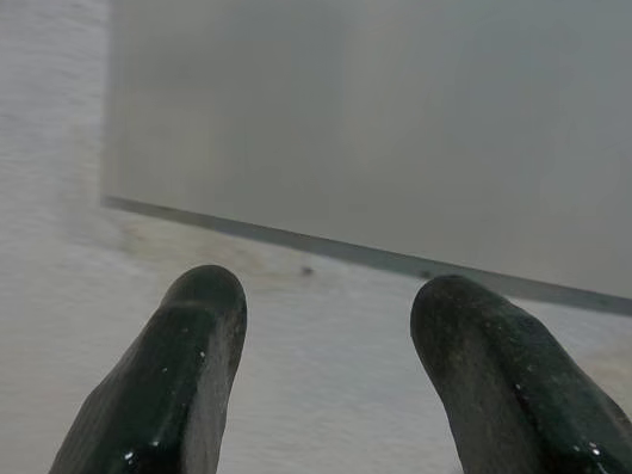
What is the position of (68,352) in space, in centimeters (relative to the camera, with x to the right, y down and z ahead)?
(-11.9, 5.6, 22.7)

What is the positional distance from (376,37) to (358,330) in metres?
0.122

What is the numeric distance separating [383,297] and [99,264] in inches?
4.89

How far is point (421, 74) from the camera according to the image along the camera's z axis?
0.171 metres

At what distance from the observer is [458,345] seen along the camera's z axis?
83 mm

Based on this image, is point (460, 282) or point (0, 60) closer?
point (460, 282)

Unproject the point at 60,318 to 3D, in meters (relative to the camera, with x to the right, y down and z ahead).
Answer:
(-0.118, 0.038, 0.219)

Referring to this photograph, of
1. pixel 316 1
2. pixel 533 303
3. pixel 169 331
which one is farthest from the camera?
pixel 533 303

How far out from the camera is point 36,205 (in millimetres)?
195

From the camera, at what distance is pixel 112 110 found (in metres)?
0.179

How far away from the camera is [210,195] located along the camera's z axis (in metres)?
0.192

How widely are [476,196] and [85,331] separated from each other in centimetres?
18.3

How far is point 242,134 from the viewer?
0.595 feet

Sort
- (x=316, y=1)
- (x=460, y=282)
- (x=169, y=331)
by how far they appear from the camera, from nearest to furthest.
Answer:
(x=169, y=331), (x=460, y=282), (x=316, y=1)

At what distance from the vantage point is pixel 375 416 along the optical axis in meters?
0.244

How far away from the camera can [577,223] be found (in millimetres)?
196

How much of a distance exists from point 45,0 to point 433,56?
0.439 ft

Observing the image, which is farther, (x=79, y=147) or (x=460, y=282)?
(x=79, y=147)

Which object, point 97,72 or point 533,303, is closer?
point 97,72

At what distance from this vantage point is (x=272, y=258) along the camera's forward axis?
0.205 meters

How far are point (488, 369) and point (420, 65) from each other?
0.127 m

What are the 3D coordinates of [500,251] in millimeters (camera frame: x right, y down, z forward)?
(75, 6, 201)

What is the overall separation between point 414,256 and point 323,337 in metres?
0.057
